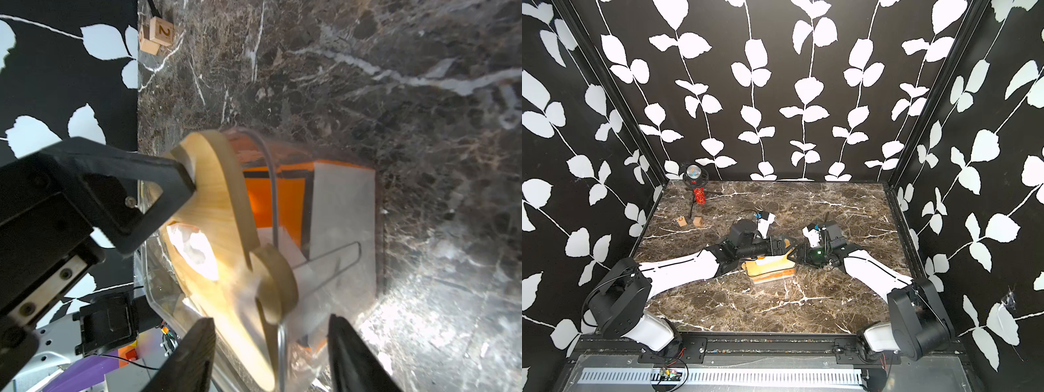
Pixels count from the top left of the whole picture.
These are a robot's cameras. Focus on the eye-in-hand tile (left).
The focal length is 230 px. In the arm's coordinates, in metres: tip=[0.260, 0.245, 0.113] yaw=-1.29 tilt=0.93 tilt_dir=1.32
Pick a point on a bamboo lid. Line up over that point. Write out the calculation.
Bamboo lid: pixel (218, 199)
Going straight down, the gripper lands at: (269, 325)
Gap right in the image ≈ -0.007 m
Gap up in the image ≈ 0.050 m
Image right, in the arm's axes = (cos(yaw), sin(yaw)) = (cos(-1.29), sin(-1.29)) = (0.277, -0.961)
Image up, in the arm's axes = (-sin(yaw), cos(yaw)) = (0.961, 0.277)
Move = gap right × image right + gap up × image up = -0.007 × (0.277, -0.961) + 0.050 × (0.961, 0.277) = (0.046, 0.021) m
New position = tip + move = (0.260, 0.245) + (0.046, 0.021) = (0.306, 0.266) m
Length of the move = √(0.046² + 0.021²) = 0.051 m
Lined up before the move (within 0.02 m)? 0.051 ≥ 0.02, so no
